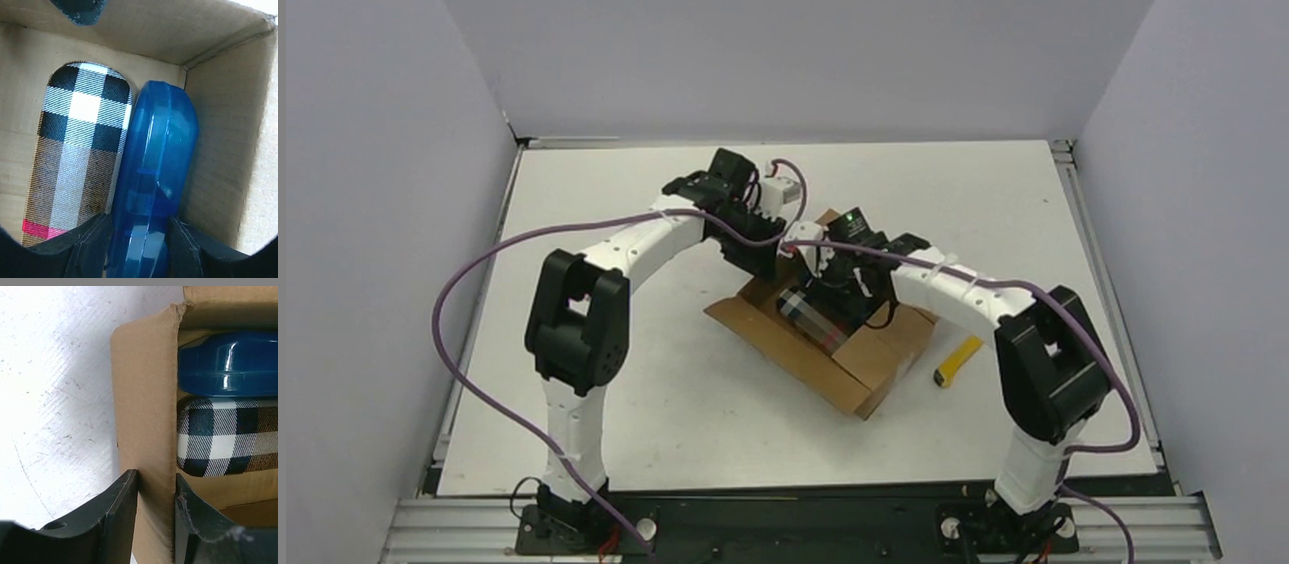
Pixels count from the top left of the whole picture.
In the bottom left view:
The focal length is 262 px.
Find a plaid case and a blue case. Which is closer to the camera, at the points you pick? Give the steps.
Plaid case: pixel (243, 436), depth ~ 18.3 cm
Blue case: pixel (257, 362), depth ~ 15.6 cm
Depths: 15.6 < 18.3
Closer: blue case
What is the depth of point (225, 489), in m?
0.238
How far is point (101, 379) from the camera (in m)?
0.186
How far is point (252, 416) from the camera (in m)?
0.181
